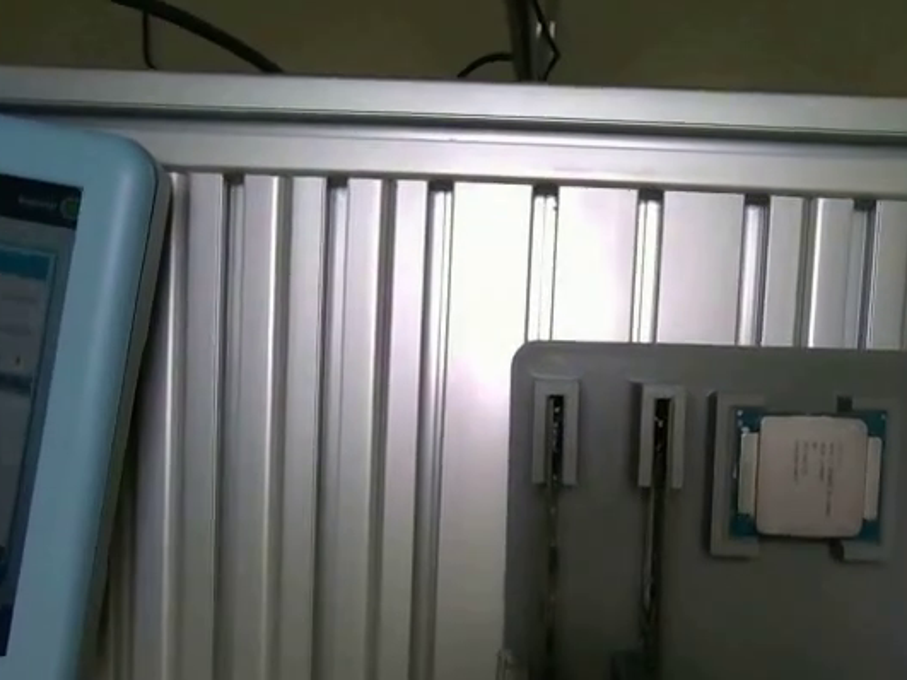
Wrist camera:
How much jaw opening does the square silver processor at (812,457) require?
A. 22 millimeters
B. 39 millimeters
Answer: B
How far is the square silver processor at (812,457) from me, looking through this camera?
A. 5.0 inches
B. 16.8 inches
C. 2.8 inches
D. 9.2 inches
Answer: D
